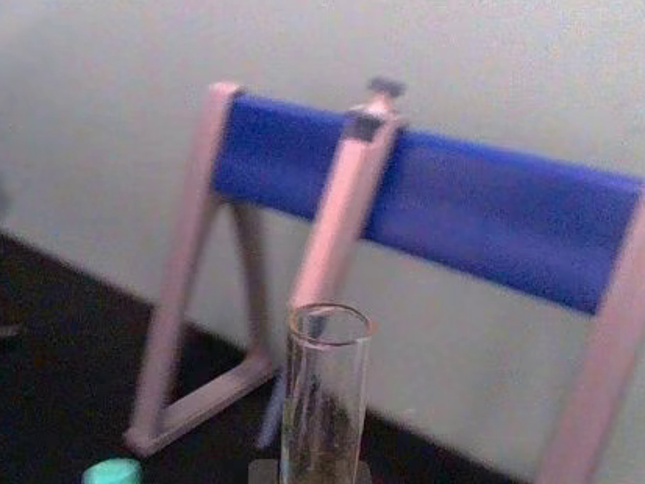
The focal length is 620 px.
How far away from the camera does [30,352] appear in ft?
1.839

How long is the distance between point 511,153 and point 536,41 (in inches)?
4.85

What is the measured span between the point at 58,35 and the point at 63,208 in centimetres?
20.1

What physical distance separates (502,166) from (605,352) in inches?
4.12

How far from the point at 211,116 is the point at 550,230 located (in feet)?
0.758

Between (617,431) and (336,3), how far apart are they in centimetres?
37.5

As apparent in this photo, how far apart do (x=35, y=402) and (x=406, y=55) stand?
1.329 ft

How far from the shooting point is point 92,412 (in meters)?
0.490

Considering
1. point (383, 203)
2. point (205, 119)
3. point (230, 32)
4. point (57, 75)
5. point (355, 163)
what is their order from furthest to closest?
point (57, 75)
point (230, 32)
point (205, 119)
point (383, 203)
point (355, 163)

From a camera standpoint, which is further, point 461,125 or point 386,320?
point 386,320

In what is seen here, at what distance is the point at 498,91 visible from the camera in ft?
1.413

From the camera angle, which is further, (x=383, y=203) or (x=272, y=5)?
(x=272, y=5)

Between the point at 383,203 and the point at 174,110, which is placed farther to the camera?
the point at 174,110

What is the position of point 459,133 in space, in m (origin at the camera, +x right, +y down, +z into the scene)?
(0.097, -0.077, 0.452)

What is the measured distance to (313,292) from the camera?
35.1cm

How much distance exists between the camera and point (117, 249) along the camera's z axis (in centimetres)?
70.1

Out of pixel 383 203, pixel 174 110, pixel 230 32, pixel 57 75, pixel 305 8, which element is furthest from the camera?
pixel 57 75

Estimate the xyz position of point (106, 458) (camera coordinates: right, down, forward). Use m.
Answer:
(-0.162, 0.163, 0.443)

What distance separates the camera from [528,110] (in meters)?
0.423

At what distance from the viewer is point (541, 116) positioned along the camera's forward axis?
420mm

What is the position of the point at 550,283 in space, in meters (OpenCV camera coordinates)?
(0.113, 0.021, 0.314)

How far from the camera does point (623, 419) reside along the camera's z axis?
43.5cm

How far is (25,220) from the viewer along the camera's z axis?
2.607 ft
